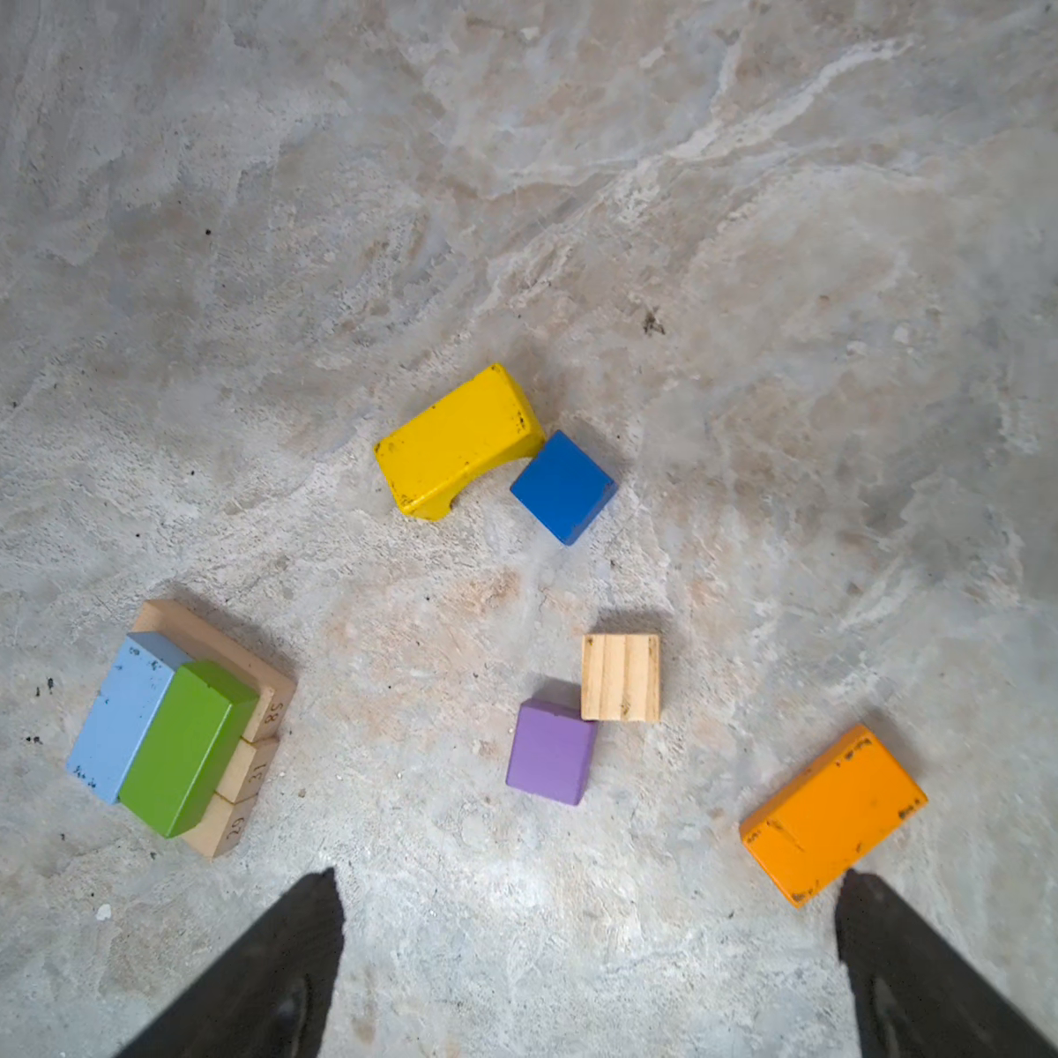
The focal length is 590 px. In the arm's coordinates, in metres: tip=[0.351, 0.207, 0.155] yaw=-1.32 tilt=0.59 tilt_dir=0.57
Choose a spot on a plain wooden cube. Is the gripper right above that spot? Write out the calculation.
Plain wooden cube: at (622, 676)
Where the gripper would land: (652, 741)
Error right in the image ≈ -0.010 m
Error up in the image ≈ 0.024 m
Image right, in the arm's axes = (cos(yaw), sin(yaw)) = (cos(-1.32), sin(-1.32)) = (0.248, -0.969)
Image up, in the arm's axes = (-sin(yaw), cos(yaw)) = (0.969, 0.248)
Move = error right · image right + error up · image up = -0.010 · (0.248, -0.969) + 0.024 · (0.969, 0.248) = (0.021, 0.016) m
Target = tip + move = (0.351, 0.207) + (0.021, 0.016) = (0.372, 0.223) m
Length of the move = √(0.021² + 0.016²) = 0.026 m
Lined up (within 0.02 m)? 0.026 ≥ 0.02, so no
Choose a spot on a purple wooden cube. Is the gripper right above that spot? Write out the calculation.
Purple wooden cube: at (551, 751)
Where the gripper would land: (652, 741)
Error right in the image ≈ -0.037 m
Error up in the image ≈ -0.002 m
Image right, in the arm's axes = (cos(yaw), sin(yaw)) = (cos(-1.32), sin(-1.32)) = (0.248, -0.969)
Image up, in the arm's axes = (-sin(yaw), cos(yaw)) = (0.969, 0.248)
Move = error right · image right + error up · image up = -0.037 · (0.248, -0.969) + (-0.002) · (0.969, 0.248) = (-0.011, 0.035) m
Target = tip + move = (0.351, 0.207) + (-0.011, 0.035) = (0.340, 0.242) m
Length of the move = √((-0.011)² + 0.035²) = 0.037 m
Lined up (within 0.02 m)? 0.037 ≥ 0.02, so no
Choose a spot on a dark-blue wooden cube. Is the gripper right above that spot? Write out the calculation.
Dark-blue wooden cube: at (564, 487)
Where the gripper would land: (652, 741)
Error right in the image ≈ -0.031 m
Error up in the image ≈ 0.090 m
Image right, in the arm's axes = (cos(yaw), sin(yaw)) = (cos(-1.32), sin(-1.32)) = (0.248, -0.969)
Image up, in the arm's axes = (-sin(yaw), cos(yaw)) = (0.969, 0.248)
Move = error right · image right + error up · image up = -0.031 · (0.248, -0.969) + 0.090 · (0.969, 0.248) = (0.080, 0.052) m
Target = tip + move = (0.351, 0.207) + (0.080, 0.052) = (0.431, 0.259) m
Length of the move = √(0.080² + 0.052²) = 0.095 m
Lined up (within 0.02 m)? 0.095 ≥ 0.02, so no
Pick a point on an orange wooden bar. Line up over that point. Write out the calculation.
Orange wooden bar: at (833, 813)
Where the gripper would land: (652, 741)
Error right in the image ≈ 0.063 m
Error up in the image ≈ -0.018 m
Image right, in the arm's axes = (cos(yaw), sin(yaw)) = (cos(-1.32), sin(-1.32)) = (0.248, -0.969)
Image up, in the arm's axes = (-sin(yaw), cos(yaw)) = (0.969, 0.248)
Move = error right · image right + error up · image up = 0.063 · (0.248, -0.969) + (-0.018) · (0.969, 0.248) = (-0.002, -0.066) m
Target = tip + move = (0.351, 0.207) + (-0.002, -0.066) = (0.349, 0.141) m
Length of the move = √((-0.002)² + (-0.066)²) = 0.066 m
Already lined up (within 0.02 m)? 0.066 ≥ 0.02, so no
